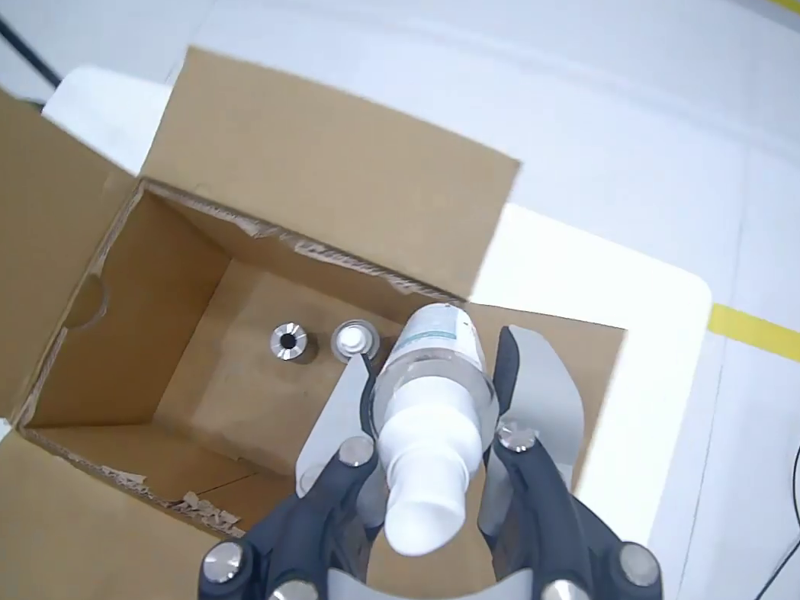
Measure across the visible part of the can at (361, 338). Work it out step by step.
Physical size: about 4.3 cm
Edges: (331, 343), (379, 336)
Size in pixels = sqrt((379 - 331)^2 + (343 - 336)^2) = 49 px
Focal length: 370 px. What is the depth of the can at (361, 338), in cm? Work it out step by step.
Distance from the camera = focal length * physical size / size in pixels = 370 * 4.3 / 49 = 32.5 cm
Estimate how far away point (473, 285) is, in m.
0.297
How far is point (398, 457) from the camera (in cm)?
8.3
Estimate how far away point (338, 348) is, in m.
0.336
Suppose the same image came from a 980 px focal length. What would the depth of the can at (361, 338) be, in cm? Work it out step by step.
Distance from the camera = focal length * physical size / size in pixels = 980 * 4.3 / 49 = 86.0 cm
